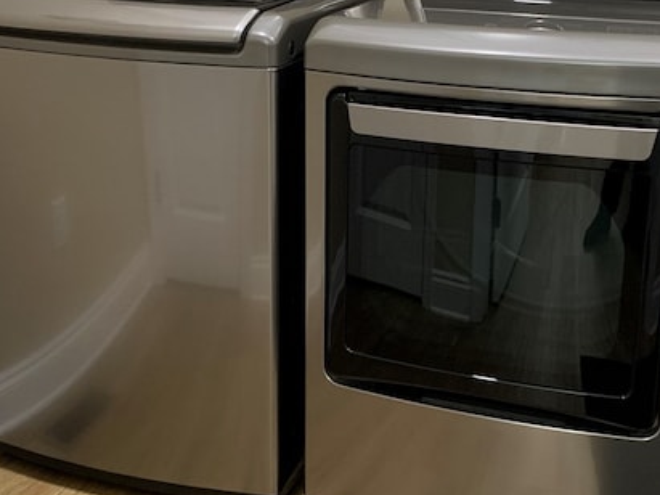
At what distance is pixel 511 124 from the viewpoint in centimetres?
139

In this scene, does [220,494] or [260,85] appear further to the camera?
[220,494]

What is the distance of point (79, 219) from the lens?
1.70 meters

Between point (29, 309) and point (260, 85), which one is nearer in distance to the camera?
point (260, 85)

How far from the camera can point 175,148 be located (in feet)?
5.23

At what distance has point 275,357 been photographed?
5.48 feet

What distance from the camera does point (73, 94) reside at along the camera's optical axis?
64.1 inches

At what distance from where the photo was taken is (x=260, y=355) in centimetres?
167

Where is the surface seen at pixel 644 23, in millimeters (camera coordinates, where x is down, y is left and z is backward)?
(-313, -440, -1491)

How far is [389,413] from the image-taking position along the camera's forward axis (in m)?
1.64

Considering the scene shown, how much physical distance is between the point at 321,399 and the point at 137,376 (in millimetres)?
311

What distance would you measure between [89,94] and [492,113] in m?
0.61

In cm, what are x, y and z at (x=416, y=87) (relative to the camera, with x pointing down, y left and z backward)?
(-21, -12, -143)

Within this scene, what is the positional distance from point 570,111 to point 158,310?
0.72 m

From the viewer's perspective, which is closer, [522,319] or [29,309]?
[522,319]

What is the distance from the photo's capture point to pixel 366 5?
1643 mm

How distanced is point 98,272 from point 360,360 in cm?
44

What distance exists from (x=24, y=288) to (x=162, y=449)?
13.7 inches

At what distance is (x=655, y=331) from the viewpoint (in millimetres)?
1455

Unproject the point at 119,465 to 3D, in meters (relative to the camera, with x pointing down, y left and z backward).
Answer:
(0.36, 0.35, -1.83)

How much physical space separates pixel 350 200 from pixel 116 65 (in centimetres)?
40
